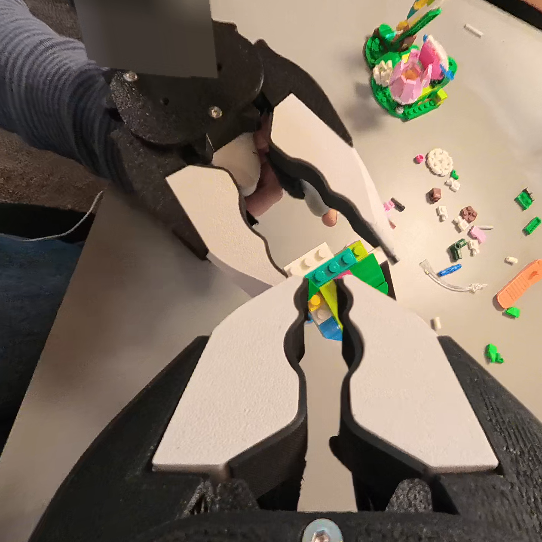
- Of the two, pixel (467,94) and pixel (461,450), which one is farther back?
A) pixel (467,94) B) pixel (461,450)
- A)
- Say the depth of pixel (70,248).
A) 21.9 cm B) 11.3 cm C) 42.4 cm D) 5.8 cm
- C)
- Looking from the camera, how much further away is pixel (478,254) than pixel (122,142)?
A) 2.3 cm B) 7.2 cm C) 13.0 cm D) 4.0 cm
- C)
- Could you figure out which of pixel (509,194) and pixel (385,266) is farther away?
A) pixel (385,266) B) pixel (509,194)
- B)
